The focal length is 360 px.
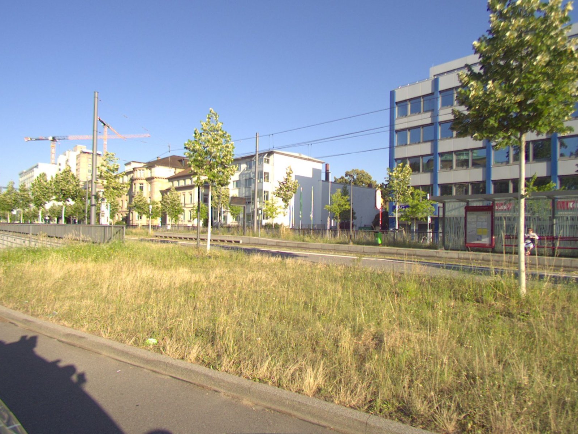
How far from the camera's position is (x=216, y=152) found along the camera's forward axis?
12994 mm

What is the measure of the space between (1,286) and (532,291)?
10238mm

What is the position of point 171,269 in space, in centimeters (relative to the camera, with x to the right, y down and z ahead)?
(-349, 152, 1052)

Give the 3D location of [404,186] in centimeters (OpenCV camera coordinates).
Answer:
(734, -194, 2356)

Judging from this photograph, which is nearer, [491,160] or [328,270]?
[328,270]

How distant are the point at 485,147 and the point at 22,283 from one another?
3931 cm

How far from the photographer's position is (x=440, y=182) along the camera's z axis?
130 ft

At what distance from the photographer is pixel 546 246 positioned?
1718 centimetres

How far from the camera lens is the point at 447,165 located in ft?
147

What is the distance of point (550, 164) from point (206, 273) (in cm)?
3485

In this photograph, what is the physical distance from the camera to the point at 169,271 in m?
10.5

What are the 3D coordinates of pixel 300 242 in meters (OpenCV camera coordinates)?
(0.87, 1.96, 28.13)

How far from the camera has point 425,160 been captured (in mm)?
42111

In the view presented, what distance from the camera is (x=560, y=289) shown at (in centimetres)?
620

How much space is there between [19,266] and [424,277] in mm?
10647

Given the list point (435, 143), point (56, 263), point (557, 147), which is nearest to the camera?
point (56, 263)

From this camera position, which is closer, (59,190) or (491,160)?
(59,190)

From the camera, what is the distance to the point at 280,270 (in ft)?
32.5

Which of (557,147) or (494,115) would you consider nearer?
(494,115)

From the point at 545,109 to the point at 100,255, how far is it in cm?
1372

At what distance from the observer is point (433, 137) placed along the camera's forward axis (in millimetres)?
45852

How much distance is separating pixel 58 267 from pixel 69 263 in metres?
1.76

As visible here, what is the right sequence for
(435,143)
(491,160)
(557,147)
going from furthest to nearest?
(435,143)
(491,160)
(557,147)
